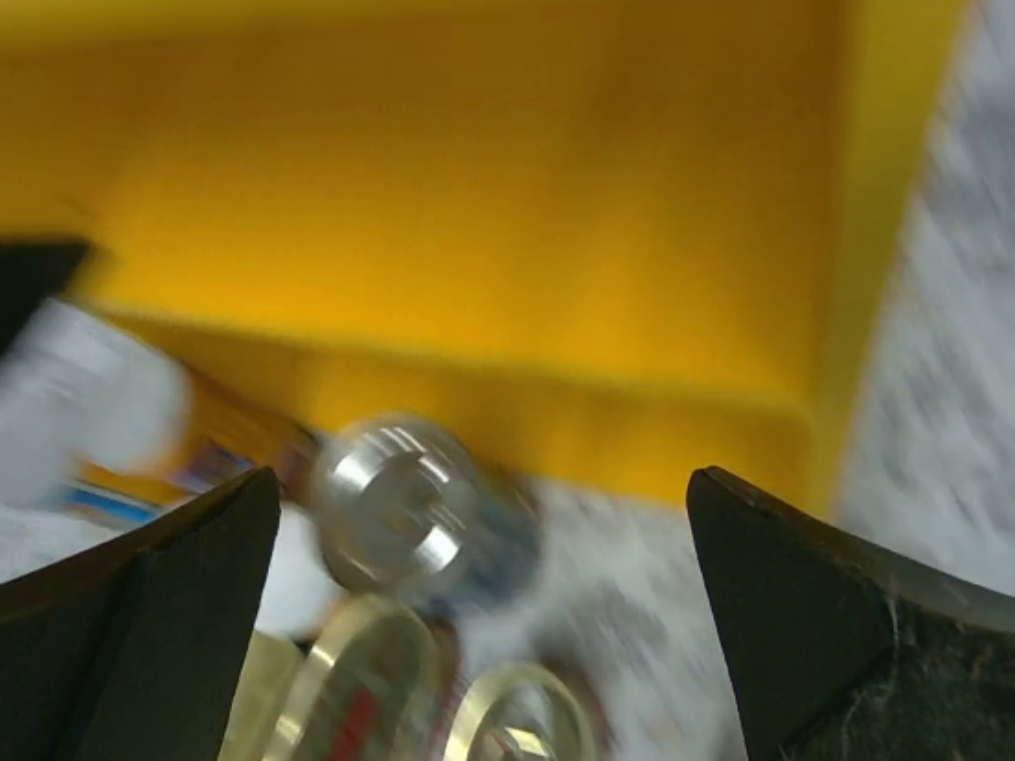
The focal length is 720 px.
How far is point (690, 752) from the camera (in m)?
0.34
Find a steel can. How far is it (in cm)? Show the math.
Pixel: (524, 747)
Endpoints: (445, 746), (602, 746)
Apparent size = 602 - 445 = 157 px
Actual size ≈ 7.5 cm
Depth = focal length * actual size / apparent size = 720 * 7.5 / 157 = 34.4 cm
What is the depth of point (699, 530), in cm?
14.4
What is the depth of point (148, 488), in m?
0.38
